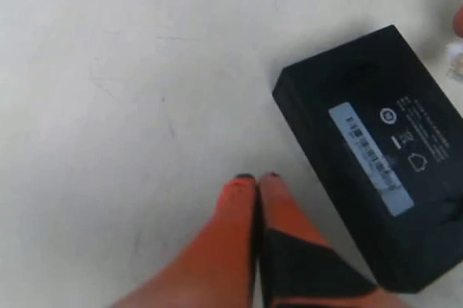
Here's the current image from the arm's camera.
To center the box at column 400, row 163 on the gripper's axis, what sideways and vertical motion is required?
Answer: The move is 1.9 inches to the right and 0.2 inches up.
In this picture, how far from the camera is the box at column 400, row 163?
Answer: It's roughly 5.2 inches from the lens.
